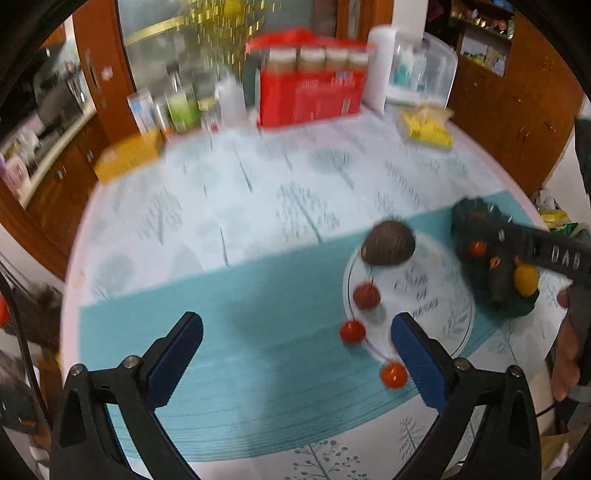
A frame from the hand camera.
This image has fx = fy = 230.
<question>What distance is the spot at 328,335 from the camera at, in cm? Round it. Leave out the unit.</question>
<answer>23</answer>
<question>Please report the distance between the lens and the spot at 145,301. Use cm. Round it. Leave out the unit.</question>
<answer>25</answer>
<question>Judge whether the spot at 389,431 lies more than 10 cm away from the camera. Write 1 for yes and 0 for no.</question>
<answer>1</answer>
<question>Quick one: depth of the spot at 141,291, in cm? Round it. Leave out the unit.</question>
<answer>26</answer>
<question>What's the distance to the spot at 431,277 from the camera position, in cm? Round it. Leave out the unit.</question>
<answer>27</answer>
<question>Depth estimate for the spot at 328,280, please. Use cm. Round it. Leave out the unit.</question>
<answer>27</answer>
